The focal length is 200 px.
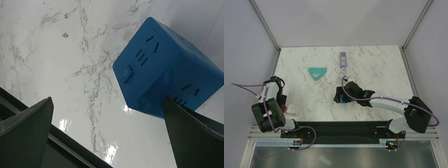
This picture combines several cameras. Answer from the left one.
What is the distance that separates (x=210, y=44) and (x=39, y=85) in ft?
0.80

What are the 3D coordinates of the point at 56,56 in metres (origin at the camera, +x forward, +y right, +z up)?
(0.280, -0.079, 0.040)

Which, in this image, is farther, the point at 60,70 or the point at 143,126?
the point at 60,70

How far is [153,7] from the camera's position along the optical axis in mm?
205

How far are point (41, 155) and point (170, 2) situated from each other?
179 millimetres

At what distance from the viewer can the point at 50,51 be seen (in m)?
0.28

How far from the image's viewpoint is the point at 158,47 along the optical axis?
0.14 metres

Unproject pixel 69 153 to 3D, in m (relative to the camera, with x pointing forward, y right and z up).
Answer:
(0.308, -0.065, -0.107)

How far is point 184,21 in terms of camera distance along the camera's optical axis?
19.3 centimetres

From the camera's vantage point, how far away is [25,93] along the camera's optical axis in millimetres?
328

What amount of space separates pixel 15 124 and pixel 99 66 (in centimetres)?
16.3

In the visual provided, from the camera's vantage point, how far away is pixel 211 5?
0.590ft

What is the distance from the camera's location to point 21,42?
31.1 centimetres

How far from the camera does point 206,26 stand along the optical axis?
0.18 m

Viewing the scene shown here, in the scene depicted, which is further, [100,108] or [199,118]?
[100,108]

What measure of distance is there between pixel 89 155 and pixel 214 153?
0.770 ft

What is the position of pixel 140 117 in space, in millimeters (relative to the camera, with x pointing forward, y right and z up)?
(236, 34, -40)

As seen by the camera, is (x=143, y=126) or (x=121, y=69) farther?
(x=143, y=126)

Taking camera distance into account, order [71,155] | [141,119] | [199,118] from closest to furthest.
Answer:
[199,118]
[141,119]
[71,155]

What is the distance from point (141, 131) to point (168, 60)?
13.2cm

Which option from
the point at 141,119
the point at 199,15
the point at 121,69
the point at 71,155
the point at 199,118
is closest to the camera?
the point at 199,118

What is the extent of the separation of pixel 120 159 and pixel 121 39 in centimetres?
15.3

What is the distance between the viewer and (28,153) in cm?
10.6
